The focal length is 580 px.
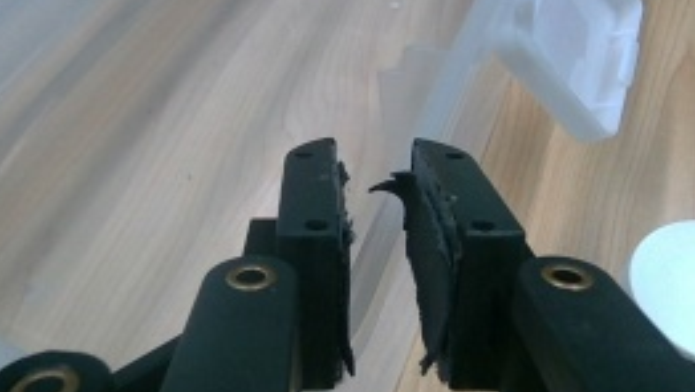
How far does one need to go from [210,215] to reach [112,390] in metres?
0.181

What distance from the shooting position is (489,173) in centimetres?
23.7

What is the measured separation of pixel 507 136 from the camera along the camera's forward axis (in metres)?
0.248

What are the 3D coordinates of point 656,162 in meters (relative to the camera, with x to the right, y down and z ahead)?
(0.122, -0.013, 0.231)

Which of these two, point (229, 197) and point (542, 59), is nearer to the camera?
point (542, 59)

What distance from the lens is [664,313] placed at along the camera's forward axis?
138 mm

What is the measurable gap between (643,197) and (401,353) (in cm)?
11.1

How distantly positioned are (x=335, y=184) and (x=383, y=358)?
11.4 centimetres

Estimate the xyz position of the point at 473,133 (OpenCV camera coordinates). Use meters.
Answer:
(0.054, -0.027, 0.251)

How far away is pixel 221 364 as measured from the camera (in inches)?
2.37

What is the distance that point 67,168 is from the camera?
0.870 feet

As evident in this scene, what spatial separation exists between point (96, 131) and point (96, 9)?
10.7cm

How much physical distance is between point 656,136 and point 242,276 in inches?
8.56

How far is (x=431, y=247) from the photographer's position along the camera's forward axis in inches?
3.62

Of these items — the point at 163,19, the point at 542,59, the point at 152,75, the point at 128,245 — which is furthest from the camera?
the point at 163,19

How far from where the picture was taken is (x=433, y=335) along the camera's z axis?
8.8 centimetres

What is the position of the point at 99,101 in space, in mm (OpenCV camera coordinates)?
(-127, -48, 291)

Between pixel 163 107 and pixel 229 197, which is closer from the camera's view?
pixel 229 197

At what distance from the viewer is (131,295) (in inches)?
8.70

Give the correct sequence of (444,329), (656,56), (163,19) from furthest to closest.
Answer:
(163,19)
(656,56)
(444,329)

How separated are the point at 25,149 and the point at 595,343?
0.284 metres

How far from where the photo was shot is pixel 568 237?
216 mm

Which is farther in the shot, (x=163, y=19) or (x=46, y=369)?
(x=163, y=19)
